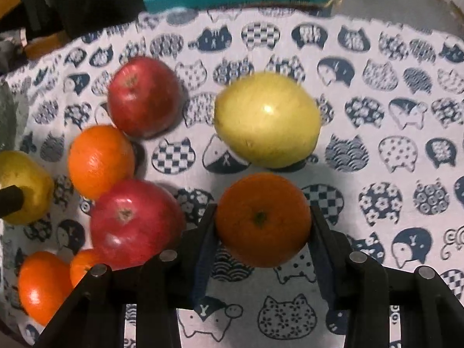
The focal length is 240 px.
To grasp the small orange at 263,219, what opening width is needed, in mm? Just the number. 39
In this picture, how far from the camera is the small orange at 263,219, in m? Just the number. 0.089
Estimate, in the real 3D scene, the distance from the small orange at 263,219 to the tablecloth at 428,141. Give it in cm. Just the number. 20.0
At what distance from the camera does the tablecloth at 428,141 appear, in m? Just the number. 0.197
